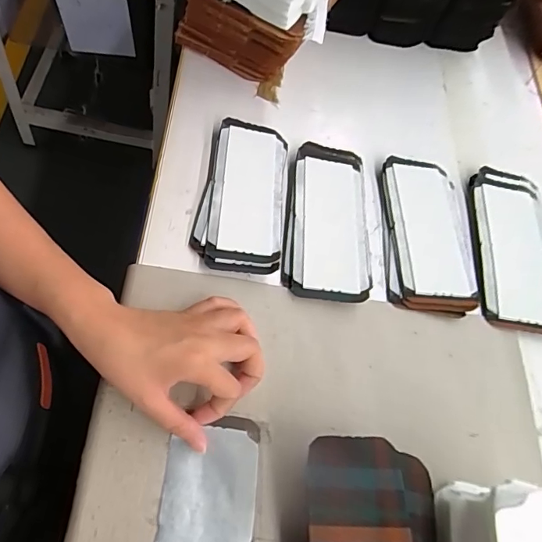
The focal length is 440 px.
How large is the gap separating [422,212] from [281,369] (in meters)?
0.227

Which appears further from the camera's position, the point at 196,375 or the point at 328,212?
the point at 328,212

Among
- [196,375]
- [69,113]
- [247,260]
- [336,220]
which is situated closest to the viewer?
[196,375]

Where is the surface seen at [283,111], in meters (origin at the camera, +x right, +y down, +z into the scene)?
(0.009, -0.188, 0.516)

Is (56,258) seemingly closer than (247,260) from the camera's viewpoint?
Yes

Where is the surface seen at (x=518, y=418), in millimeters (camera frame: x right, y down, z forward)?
(201, 123, 444)

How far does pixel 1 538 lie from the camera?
404mm

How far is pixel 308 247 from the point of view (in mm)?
447

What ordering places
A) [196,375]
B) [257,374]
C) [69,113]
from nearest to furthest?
1. [196,375]
2. [257,374]
3. [69,113]

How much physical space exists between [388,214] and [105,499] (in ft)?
1.223

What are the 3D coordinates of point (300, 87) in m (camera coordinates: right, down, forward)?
(0.030, -0.227, 0.544)

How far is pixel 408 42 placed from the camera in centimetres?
61.0

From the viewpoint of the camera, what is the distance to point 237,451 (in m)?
0.355

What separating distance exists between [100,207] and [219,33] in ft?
3.051

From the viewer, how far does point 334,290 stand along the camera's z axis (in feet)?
1.426

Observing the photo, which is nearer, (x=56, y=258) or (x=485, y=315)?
(x=56, y=258)

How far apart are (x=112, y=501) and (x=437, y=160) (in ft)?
1.530

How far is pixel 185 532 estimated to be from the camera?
1.094ft

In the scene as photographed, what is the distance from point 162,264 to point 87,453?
169 mm

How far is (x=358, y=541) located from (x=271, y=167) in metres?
0.327

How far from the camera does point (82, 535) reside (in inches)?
12.40

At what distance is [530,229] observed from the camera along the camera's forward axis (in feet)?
1.712

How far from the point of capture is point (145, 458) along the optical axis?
1.131ft
